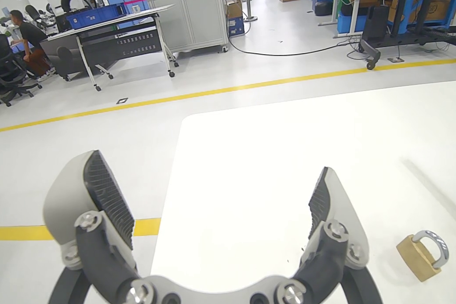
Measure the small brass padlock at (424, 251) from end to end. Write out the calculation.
Real span ≈ 4.6 cm
Opposite edges: (412, 234), (439, 272)
Apparent span = √((439 − 412)² + (272 − 234)²) = 47 px
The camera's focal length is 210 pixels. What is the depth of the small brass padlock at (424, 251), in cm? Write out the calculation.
Depth = focal length × real span / apparent span = 210 × 4.6 / 47 = 20.6 cm
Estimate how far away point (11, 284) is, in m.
1.054
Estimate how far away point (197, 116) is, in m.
0.531
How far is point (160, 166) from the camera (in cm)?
151.0
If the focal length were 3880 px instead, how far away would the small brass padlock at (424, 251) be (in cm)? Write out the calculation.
Depth = focal length × real span / apparent span = 3880 × 4.6 / 47 = 379.7 cm
